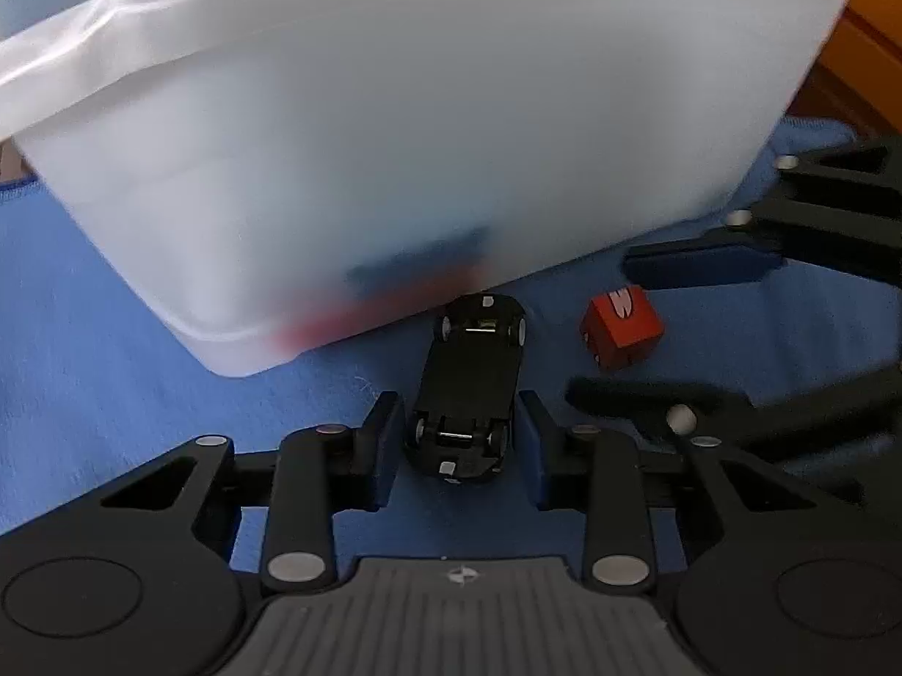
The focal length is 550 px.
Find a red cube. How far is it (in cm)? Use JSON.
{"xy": [621, 329], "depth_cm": 16.9}
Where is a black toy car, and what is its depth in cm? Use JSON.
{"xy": [467, 392], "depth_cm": 15.5}
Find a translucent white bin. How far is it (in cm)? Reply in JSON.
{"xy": [398, 67], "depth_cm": 9.4}
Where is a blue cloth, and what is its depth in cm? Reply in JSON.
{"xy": [53, 346], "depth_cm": 17.3}
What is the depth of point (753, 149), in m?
0.179
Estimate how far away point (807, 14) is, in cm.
12.0
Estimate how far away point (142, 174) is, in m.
0.089
